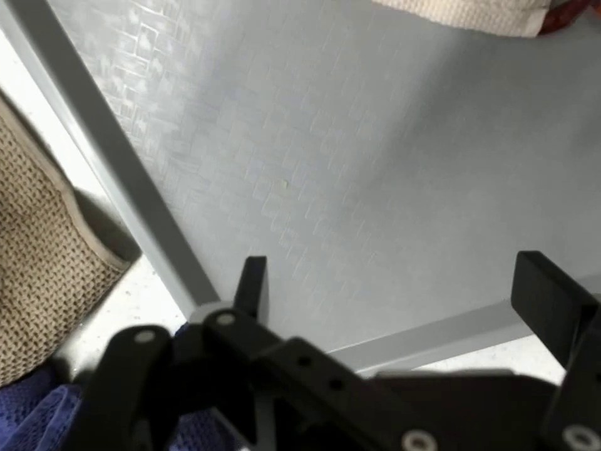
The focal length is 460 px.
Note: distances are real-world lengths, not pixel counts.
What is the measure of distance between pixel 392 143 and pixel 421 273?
0.086 meters

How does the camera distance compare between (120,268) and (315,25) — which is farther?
(120,268)

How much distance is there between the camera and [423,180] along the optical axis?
25.8 cm

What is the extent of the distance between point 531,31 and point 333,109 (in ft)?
0.331

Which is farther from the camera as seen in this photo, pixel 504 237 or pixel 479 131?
pixel 504 237

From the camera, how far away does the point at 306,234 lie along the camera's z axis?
277 millimetres

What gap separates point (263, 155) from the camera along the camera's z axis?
256 mm

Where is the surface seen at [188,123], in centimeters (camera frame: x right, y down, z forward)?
(-6.2, -5.6, 25.0)

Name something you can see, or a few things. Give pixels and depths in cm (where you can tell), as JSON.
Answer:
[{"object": "cream cloth", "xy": [479, 13]}, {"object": "gray tray", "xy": [401, 163], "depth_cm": 25.4}]

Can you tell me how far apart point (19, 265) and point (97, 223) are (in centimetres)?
5.1

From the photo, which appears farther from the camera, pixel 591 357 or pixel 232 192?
pixel 232 192

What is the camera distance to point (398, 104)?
0.240 m

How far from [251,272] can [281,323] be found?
0.558 feet

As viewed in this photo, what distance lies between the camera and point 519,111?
238 millimetres

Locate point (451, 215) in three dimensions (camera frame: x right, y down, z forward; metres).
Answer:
(0.088, -0.006, 0.266)

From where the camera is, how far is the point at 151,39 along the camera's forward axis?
23.2 cm

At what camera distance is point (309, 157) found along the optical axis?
0.256 meters

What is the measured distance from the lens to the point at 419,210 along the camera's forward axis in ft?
0.872
